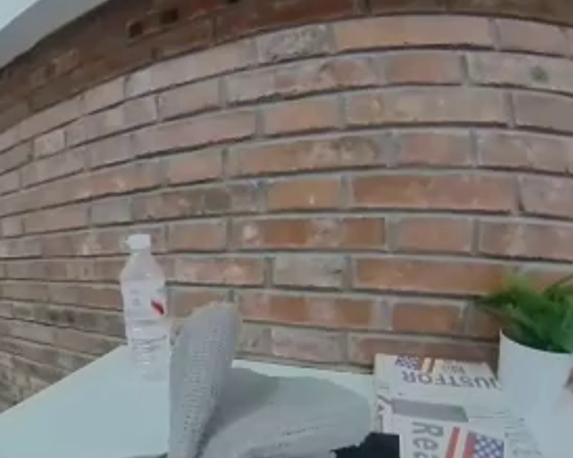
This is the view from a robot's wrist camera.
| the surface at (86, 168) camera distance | 22.4 inches. |
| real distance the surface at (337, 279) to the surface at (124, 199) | 16.1 inches. |
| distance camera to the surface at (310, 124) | 19.4 inches. |
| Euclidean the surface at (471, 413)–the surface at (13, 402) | 47.8 inches. |
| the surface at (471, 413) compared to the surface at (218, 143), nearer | The surface at (471, 413). |
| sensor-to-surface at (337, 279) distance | 19.2 inches. |
